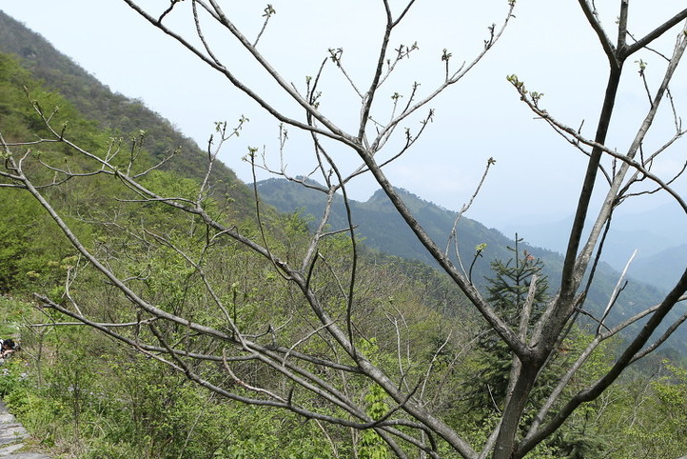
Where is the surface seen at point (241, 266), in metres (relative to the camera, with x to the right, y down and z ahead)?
(-2.49, 0.89, 14.43)

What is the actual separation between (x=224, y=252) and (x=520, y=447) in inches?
522

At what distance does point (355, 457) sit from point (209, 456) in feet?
7.38

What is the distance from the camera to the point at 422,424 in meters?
1.67

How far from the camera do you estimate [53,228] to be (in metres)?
17.6

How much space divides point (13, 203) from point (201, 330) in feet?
55.3

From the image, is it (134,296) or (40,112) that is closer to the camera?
(134,296)

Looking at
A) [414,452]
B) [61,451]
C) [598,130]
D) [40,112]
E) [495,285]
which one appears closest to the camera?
[598,130]

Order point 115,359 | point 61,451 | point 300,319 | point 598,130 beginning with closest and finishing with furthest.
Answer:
point 598,130
point 61,451
point 115,359
point 300,319

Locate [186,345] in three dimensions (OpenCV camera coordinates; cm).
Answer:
(-55, 41, 210)

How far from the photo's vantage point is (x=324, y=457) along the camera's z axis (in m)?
7.26

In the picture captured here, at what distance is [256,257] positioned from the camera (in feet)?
47.7

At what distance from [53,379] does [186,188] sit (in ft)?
29.5

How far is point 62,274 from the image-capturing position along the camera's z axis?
1493 centimetres

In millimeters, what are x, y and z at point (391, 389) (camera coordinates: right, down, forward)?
(152, 473, 1649)

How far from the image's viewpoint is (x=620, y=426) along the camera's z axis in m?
16.7

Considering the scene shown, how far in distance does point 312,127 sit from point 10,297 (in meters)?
15.5

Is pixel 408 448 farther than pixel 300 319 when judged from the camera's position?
No

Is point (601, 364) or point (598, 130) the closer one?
point (598, 130)

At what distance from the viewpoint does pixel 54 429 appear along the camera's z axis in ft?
23.9

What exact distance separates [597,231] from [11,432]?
299 inches

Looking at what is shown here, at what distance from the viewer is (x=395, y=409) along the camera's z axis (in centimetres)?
148

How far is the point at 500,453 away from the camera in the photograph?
5.14 feet
